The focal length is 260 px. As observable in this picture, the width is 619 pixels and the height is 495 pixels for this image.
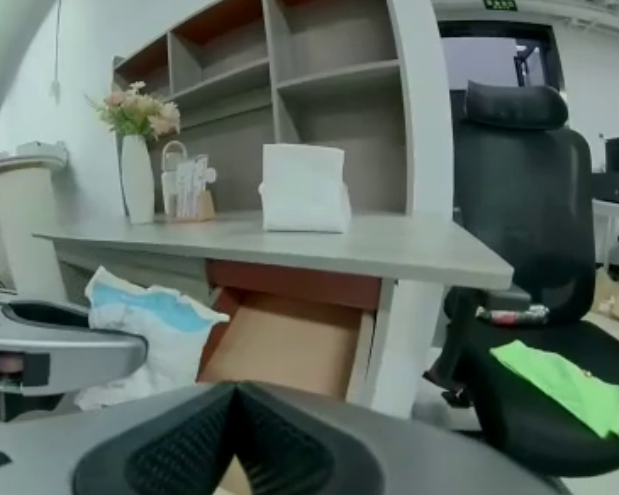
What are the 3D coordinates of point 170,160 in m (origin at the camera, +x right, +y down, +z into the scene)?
(-0.380, -0.256, 0.630)

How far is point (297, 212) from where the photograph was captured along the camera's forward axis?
303mm

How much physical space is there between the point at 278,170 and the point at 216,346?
0.777 ft

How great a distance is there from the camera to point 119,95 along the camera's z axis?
16.14 inches

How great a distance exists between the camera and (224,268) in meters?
0.29

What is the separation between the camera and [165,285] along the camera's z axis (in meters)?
0.33

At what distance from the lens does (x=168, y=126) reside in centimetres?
47.6

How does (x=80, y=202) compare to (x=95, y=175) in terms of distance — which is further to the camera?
(x=80, y=202)

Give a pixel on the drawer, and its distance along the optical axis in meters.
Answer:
(289, 339), 0.303 meters

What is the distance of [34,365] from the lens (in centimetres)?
7.0

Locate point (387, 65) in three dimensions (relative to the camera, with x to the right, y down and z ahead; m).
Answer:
(0.153, -0.319, 0.415)

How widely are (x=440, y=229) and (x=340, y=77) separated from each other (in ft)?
1.12

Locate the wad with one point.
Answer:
[144,316]

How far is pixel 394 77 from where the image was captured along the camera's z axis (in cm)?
45.6

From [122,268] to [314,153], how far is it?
0.37m

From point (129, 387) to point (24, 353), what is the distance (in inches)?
2.92

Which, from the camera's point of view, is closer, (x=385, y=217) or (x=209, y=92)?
(x=385, y=217)

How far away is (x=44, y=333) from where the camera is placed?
8.1 centimetres
